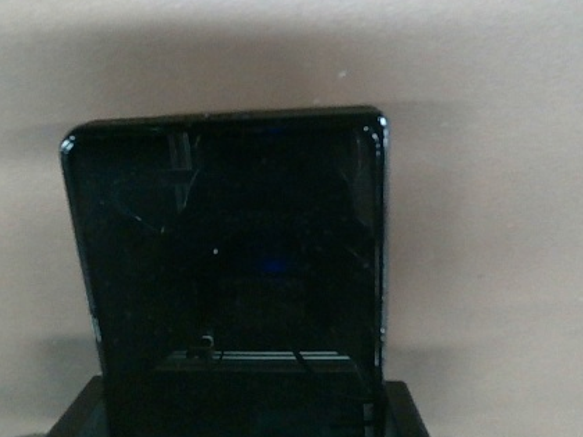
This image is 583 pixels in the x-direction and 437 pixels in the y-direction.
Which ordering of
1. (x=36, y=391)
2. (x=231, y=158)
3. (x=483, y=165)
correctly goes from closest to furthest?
(x=231, y=158) → (x=483, y=165) → (x=36, y=391)

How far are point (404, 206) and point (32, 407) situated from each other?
0.125 m

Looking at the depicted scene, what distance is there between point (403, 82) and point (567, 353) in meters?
0.094

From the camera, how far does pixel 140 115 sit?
132 mm

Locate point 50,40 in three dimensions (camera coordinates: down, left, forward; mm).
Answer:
(-42, 57, 125)

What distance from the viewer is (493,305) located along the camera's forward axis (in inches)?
5.96

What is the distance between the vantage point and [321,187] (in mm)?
117

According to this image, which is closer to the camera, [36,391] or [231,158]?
[231,158]

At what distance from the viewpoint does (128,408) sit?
13.6cm

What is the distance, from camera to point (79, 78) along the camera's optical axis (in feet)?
0.421

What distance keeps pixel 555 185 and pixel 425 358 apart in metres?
0.060

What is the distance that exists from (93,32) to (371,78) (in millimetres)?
67

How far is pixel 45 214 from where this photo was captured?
0.140 meters

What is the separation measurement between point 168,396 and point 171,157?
0.061 m

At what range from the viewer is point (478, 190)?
13.9 centimetres

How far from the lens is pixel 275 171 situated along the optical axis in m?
0.116

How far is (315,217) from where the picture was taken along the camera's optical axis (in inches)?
4.68

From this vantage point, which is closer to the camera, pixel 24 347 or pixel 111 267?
pixel 111 267

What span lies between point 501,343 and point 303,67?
0.097 metres

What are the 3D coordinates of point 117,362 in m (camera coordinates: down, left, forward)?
(0.035, 0.043, 0.132)

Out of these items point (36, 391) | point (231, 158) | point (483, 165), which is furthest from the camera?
point (36, 391)

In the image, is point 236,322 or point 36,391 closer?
point 236,322

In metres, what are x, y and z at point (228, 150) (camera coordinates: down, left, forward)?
(-0.015, 0.013, 0.114)
